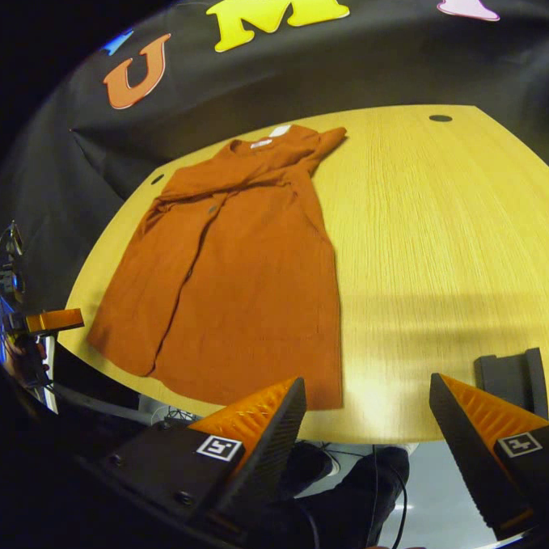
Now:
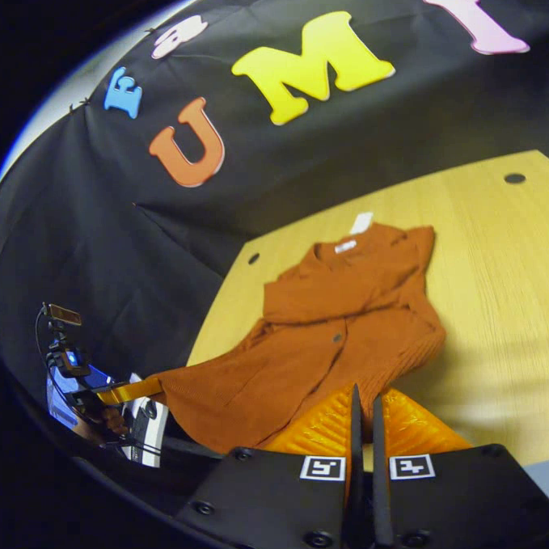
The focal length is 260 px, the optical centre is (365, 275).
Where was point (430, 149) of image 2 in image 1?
[359, 84]
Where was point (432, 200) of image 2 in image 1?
[344, 127]
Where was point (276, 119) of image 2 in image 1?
[219, 47]
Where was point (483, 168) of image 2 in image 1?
[409, 109]
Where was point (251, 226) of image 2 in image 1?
[164, 151]
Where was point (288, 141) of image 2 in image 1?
[221, 65]
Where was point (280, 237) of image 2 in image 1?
[187, 161]
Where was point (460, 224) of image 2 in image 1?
[370, 141]
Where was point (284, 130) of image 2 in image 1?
[222, 56]
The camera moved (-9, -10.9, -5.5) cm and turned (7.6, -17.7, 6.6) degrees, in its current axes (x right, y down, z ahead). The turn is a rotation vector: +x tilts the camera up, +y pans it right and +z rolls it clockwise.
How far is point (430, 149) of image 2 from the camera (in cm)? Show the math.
In image 1: (359, 84)
Lens distortion: too large to triangulate
Depth ~ 62.0 cm
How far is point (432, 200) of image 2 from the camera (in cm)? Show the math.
In image 1: (344, 127)
Lens distortion: too large to triangulate
Depth ~ 61.8 cm
